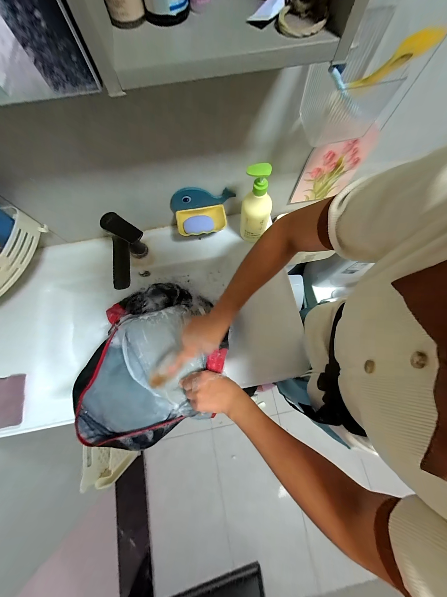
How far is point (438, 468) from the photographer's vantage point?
13.7 cm

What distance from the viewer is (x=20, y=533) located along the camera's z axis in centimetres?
75.5

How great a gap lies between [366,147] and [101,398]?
2.766ft

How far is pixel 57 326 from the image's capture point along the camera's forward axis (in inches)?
21.47

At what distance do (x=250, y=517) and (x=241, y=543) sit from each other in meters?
0.106

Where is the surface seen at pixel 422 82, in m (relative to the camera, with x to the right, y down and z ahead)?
(0.354, -0.382, 0.344)

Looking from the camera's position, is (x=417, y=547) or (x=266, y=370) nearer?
(x=417, y=547)

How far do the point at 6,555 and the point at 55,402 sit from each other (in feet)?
2.583

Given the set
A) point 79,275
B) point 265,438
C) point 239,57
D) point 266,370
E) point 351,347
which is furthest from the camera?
point 79,275

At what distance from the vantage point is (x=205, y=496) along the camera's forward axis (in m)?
1.103

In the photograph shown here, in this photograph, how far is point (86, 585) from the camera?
1.057 metres

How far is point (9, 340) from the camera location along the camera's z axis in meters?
0.504

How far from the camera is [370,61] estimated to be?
30.5cm

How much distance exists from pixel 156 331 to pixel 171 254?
0.225m

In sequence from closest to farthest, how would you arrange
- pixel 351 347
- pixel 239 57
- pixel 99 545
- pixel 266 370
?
1. pixel 239 57
2. pixel 351 347
3. pixel 266 370
4. pixel 99 545

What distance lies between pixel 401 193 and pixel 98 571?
6.866 feet

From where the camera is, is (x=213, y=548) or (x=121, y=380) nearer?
(x=121, y=380)

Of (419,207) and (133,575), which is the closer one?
(419,207)

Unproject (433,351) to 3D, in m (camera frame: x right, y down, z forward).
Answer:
(0.169, 0.042, 0.156)

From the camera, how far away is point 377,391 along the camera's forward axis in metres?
0.205

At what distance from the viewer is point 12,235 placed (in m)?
0.415

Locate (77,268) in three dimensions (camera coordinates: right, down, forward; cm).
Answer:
(-42.2, -8.6, 56.0)

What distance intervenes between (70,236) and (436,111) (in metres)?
0.900
